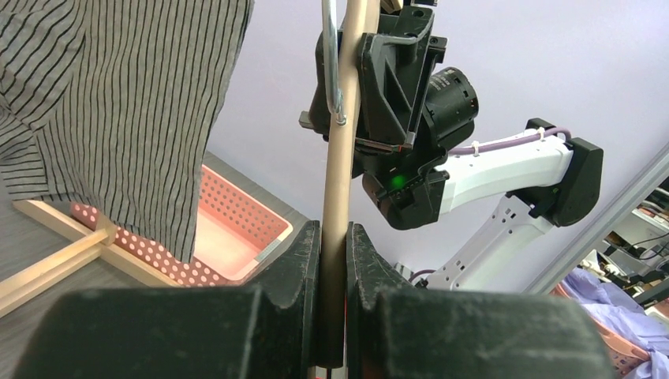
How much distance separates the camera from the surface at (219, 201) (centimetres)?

approximately 66.0 cm

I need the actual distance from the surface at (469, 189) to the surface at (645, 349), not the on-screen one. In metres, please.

approximately 0.713 m

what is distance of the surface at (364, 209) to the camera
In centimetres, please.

approximately 87.3 cm

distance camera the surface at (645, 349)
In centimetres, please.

approximately 72.5 cm

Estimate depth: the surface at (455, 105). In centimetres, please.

approximately 30.5 cm

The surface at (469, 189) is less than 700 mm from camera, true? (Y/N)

Y

